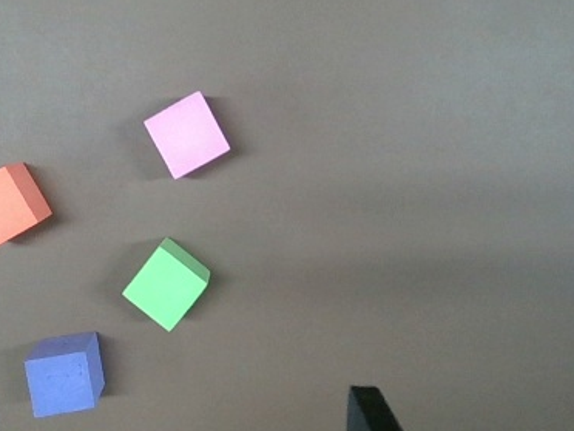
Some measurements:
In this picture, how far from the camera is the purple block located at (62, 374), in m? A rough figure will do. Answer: 0.57 m
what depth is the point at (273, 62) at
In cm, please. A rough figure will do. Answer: 61 cm
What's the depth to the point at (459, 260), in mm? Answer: 669 mm
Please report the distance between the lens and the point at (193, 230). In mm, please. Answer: 627 mm
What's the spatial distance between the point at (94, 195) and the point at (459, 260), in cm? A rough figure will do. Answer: 39 cm
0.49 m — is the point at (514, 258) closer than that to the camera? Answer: no
